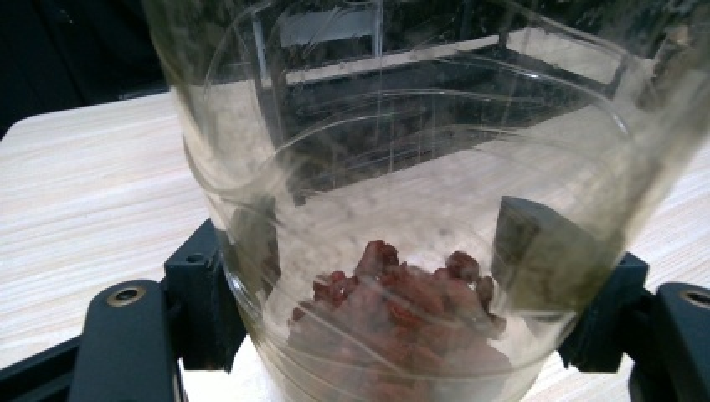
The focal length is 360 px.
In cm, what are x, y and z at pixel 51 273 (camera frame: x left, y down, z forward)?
(19.5, 4.7, 23.1)

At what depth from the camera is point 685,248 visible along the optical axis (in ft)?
0.76

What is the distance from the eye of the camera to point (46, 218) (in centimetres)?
27.4

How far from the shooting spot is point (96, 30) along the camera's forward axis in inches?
59.78

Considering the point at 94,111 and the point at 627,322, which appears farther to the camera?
the point at 94,111

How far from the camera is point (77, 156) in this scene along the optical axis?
0.34 meters

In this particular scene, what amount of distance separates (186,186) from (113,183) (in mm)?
67

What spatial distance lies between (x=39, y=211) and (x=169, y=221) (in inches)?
4.37

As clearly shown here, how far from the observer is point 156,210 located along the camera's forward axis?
276mm

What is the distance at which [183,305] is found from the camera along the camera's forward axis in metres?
0.07

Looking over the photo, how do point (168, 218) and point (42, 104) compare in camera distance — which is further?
point (42, 104)

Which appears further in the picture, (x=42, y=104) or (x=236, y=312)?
(x=42, y=104)

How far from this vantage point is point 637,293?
0.07 metres

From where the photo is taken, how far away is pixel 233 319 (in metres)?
0.08

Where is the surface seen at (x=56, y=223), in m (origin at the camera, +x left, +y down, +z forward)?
(0.223, 0.017, 0.269)

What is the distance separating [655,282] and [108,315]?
10.50 inches

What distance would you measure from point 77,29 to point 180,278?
1765 mm
